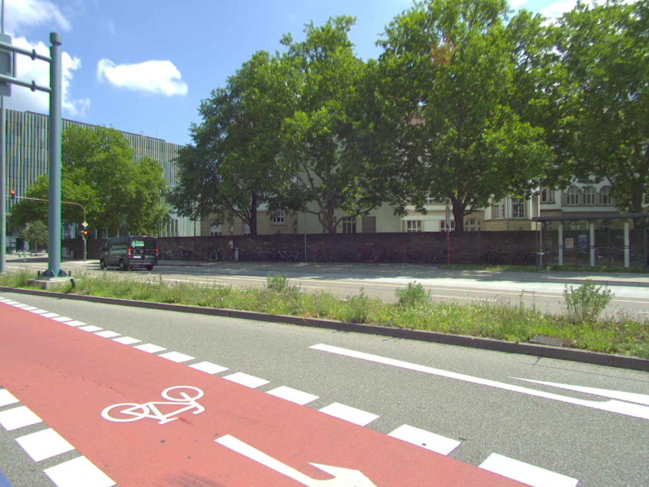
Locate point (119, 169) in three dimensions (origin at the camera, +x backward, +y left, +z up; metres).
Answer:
(-48.67, 22.92, 8.01)

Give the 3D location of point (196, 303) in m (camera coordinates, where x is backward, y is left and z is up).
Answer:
(-9.07, 2.66, -1.20)

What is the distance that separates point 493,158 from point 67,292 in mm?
20086

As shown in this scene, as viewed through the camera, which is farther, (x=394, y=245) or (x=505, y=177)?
(x=394, y=245)

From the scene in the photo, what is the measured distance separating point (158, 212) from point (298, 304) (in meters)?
54.3

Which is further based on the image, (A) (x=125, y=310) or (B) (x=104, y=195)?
(B) (x=104, y=195)

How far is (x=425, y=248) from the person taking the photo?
3125 cm

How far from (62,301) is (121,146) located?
48805 mm

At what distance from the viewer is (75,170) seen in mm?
55649

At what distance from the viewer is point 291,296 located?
9.28 metres

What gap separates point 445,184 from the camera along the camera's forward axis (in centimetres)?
2524

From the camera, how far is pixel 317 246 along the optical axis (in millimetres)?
34920

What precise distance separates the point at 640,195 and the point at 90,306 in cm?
3154

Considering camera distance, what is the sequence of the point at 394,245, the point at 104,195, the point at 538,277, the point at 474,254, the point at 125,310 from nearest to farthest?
the point at 125,310
the point at 538,277
the point at 474,254
the point at 394,245
the point at 104,195

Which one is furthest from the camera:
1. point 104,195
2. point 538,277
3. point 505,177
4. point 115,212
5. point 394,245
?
point 115,212

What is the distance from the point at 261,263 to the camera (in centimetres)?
3602

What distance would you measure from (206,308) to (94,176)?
4791 centimetres

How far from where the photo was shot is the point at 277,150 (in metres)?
28.7

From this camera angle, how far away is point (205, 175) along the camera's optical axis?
34015mm

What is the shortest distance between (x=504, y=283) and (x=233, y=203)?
81.2 ft

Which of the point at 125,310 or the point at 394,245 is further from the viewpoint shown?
the point at 394,245

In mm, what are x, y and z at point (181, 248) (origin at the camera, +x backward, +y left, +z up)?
(-42567, 13934, -476)

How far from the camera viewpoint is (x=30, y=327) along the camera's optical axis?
767 cm
